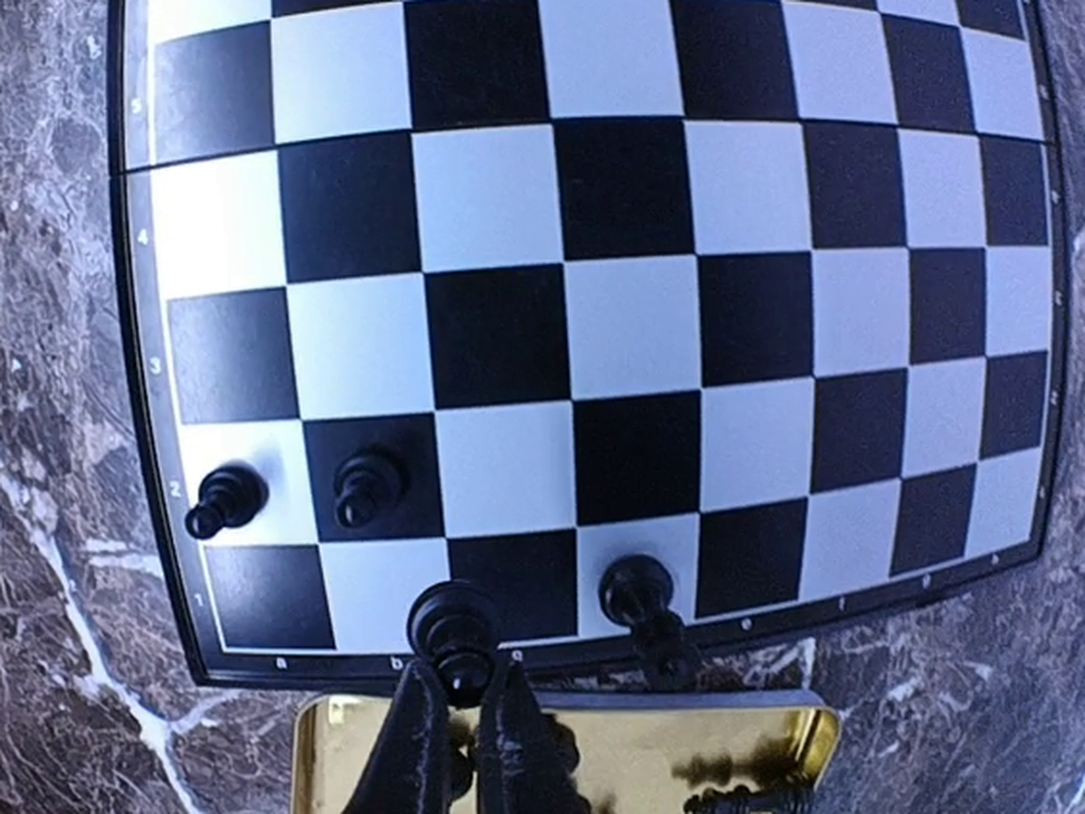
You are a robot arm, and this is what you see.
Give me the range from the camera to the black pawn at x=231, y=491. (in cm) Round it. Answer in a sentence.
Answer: From the viewpoint of this photo, the black pawn at x=231, y=491 is 15 cm away.
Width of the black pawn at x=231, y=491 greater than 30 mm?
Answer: No
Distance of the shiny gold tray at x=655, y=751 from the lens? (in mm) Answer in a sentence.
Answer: The shiny gold tray at x=655, y=751 has a depth from the camera of 182 mm.
